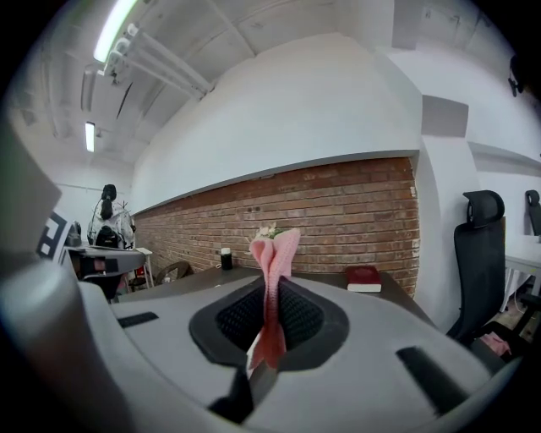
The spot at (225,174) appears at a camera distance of 35.9 in.
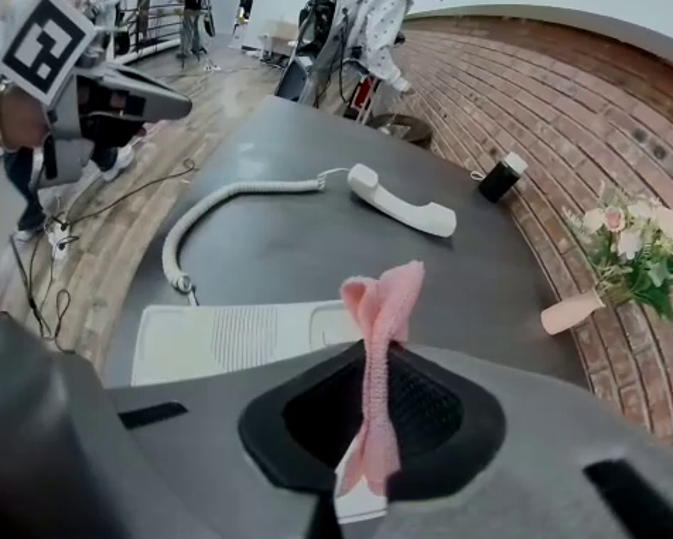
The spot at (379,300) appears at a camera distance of 4.4 in.
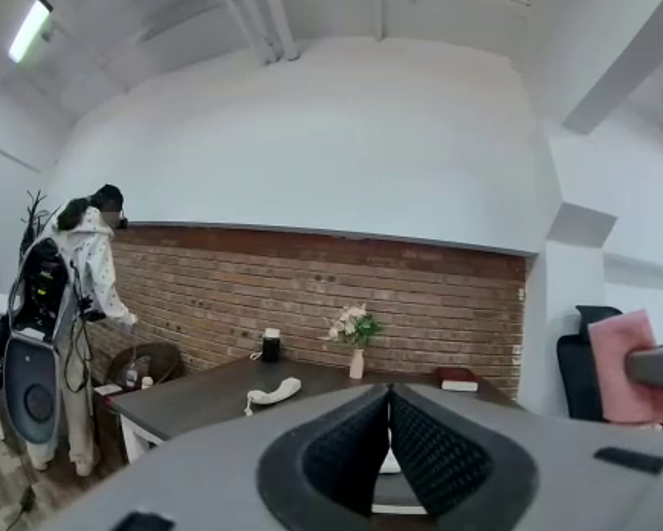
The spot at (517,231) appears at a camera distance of 35.8 in.
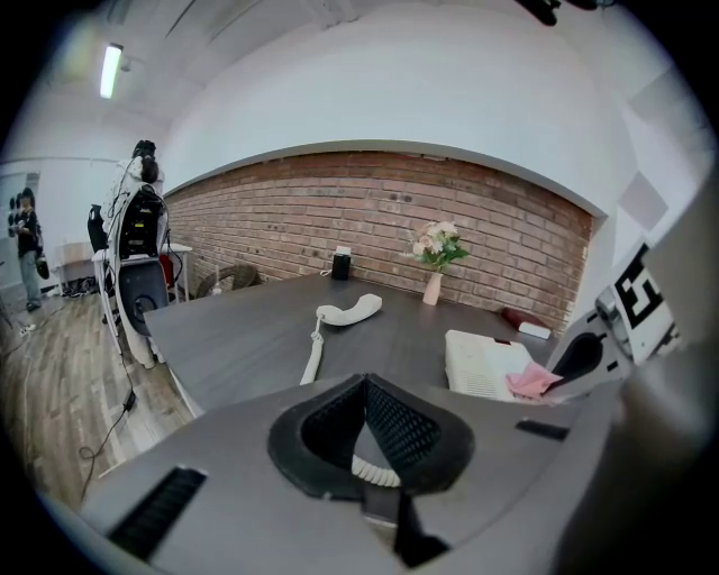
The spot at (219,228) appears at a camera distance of 47.3 in.
